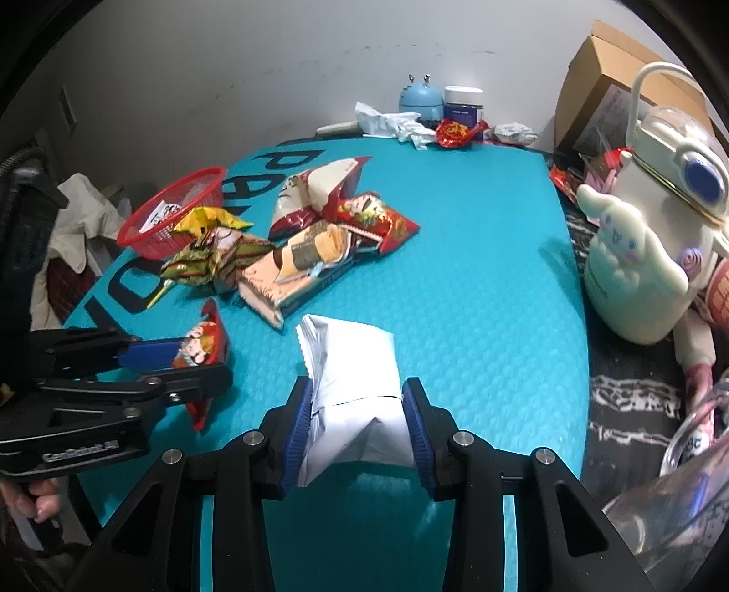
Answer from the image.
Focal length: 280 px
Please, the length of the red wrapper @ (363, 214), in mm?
59mm
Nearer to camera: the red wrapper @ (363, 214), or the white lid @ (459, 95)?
the red wrapper
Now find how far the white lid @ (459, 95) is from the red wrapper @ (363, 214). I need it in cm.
35.2cm
